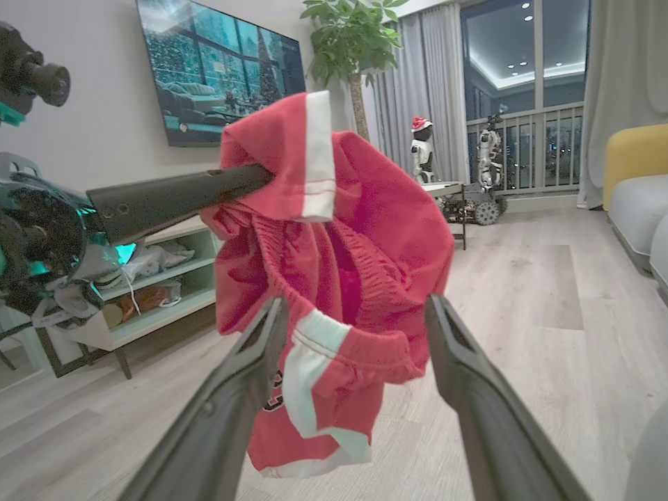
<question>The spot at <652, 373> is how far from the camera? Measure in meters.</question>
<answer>0.878 meters</answer>
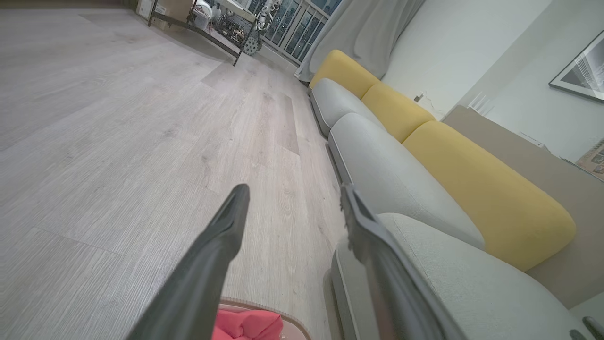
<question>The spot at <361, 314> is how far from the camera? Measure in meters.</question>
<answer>0.553 meters</answer>
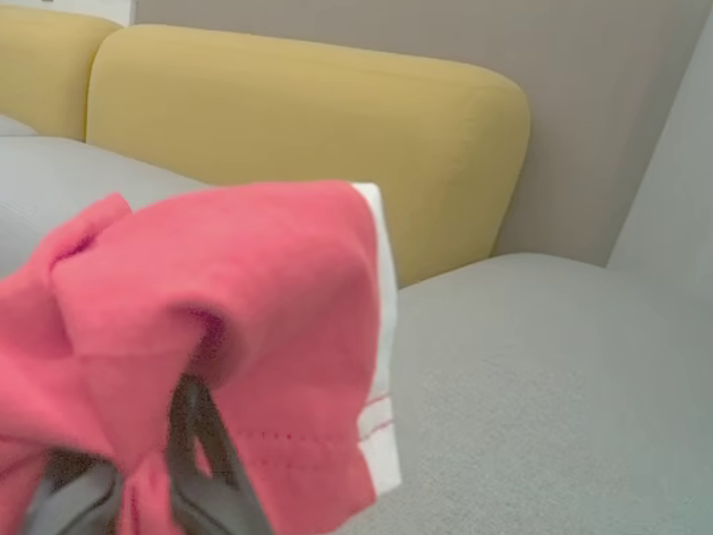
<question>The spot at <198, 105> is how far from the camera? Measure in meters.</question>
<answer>1.576 meters</answer>
